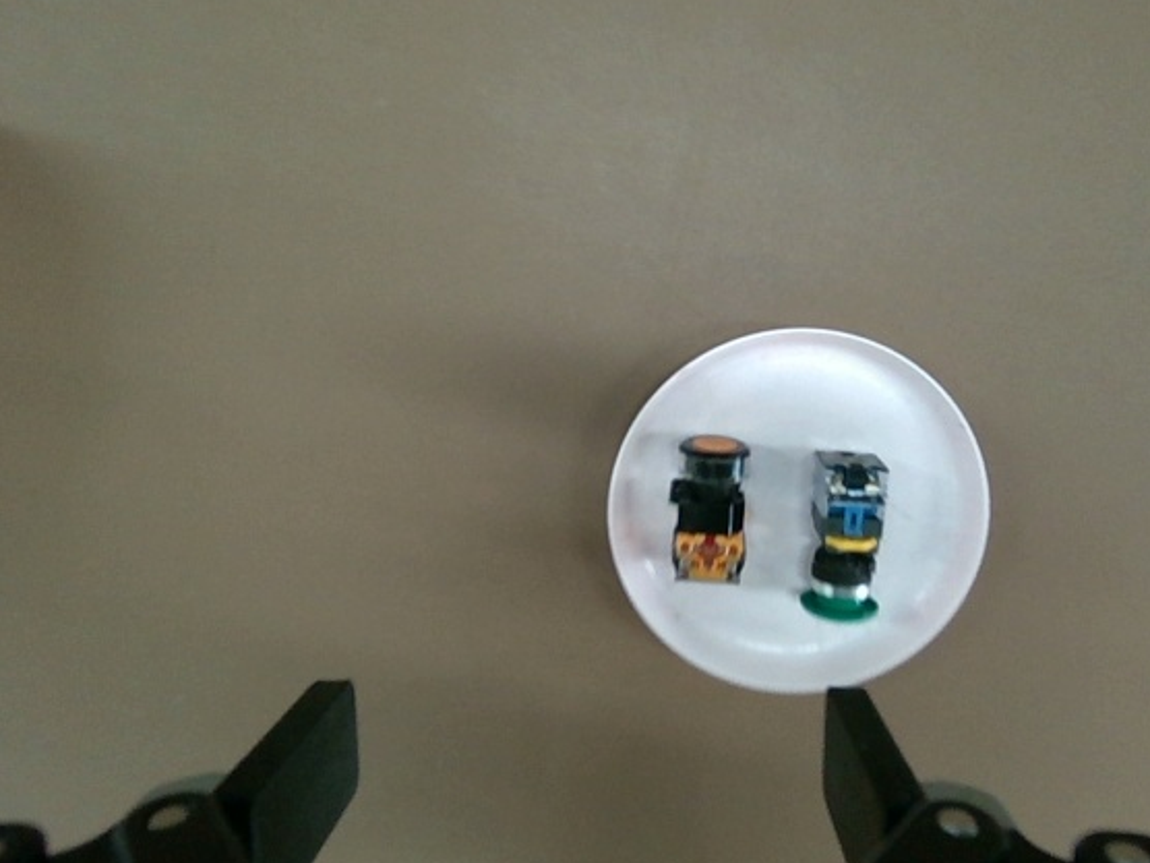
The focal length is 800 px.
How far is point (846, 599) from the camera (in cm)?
38.2
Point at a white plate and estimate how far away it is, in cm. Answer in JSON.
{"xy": [799, 392], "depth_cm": 39.1}
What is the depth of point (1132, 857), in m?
0.095
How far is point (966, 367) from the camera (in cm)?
39.2
